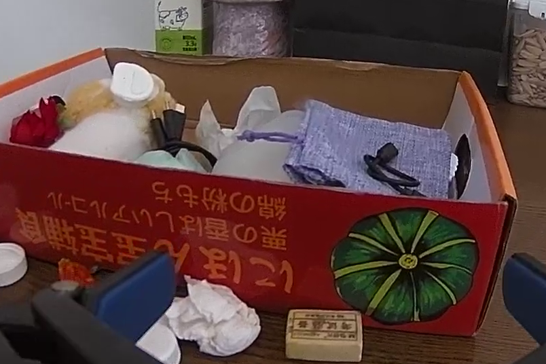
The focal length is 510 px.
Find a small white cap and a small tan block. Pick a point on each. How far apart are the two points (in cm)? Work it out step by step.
Small white cap: pixel (1, 265), depth ≈ 21.5 cm
Small tan block: pixel (324, 336), depth ≈ 19.4 cm
Gap across the image ≈ 17.2 cm
Depth gap = 21.5 − 19.4 = 2.1 cm
Distance = √(gap across the image² + depth gap²) = √(17.2² + 2.1²) = 17.3 cm
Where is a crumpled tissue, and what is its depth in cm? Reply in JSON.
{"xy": [214, 316], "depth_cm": 19.4}
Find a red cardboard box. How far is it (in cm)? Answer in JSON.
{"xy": [218, 224], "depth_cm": 20.4}
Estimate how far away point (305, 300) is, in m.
0.213
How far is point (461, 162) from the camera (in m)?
0.305
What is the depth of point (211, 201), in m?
0.199
